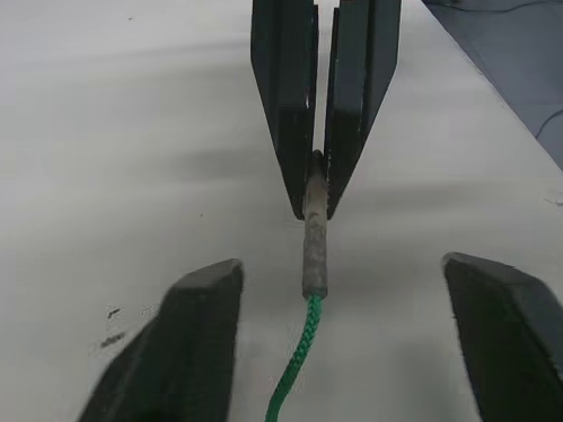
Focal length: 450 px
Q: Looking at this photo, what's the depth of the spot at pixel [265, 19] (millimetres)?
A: Approximately 107 mm
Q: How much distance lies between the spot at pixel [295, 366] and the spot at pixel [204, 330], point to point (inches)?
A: Approximately 1.0 in
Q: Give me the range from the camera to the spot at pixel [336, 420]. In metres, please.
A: Approximately 0.107 m
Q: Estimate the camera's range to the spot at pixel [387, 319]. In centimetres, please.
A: Approximately 12.2 cm
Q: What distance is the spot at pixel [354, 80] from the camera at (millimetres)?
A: Approximately 104 mm
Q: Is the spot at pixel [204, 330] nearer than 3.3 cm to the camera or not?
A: No
